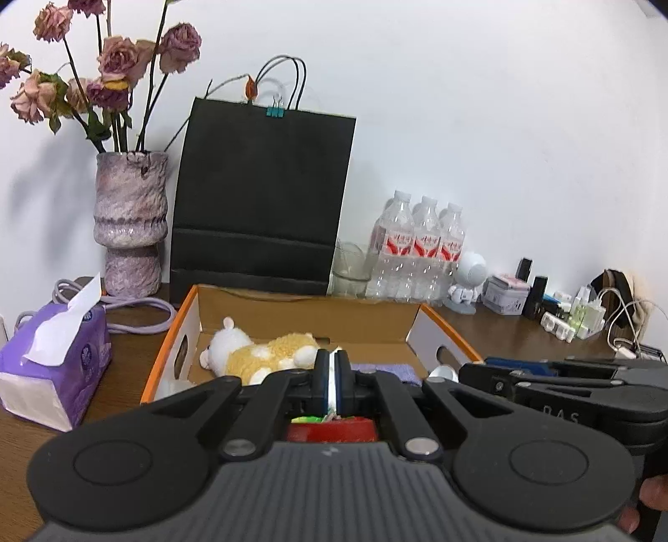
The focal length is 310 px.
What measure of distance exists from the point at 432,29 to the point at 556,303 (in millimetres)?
773

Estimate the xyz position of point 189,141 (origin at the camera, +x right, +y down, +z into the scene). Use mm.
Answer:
(-205, -201, 384)

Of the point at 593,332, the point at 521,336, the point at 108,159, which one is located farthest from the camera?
the point at 593,332

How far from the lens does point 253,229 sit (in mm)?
452

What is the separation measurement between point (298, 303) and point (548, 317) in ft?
2.03

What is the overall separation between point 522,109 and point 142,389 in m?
0.92

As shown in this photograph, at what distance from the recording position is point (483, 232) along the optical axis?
677 millimetres

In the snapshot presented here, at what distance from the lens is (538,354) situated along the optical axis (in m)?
0.50

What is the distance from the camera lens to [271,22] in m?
0.42

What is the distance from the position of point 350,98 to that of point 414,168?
0.19m

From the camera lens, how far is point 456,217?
0.60 metres

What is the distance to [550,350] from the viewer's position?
521mm

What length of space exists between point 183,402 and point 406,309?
0.40 meters

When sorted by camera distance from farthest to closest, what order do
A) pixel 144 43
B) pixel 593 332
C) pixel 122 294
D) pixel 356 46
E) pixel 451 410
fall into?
pixel 593 332, pixel 356 46, pixel 122 294, pixel 144 43, pixel 451 410

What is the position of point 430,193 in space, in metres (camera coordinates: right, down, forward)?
(0.206, -0.181, 0.613)

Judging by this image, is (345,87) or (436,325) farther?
(345,87)

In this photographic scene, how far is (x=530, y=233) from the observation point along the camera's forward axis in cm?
71.4

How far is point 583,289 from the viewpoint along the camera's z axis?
73.8cm

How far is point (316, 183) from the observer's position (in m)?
0.45

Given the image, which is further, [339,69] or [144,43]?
[339,69]

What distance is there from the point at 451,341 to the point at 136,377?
383 millimetres

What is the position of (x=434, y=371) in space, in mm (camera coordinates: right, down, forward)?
(128, 115, 366)

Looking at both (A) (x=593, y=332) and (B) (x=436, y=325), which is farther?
(A) (x=593, y=332)
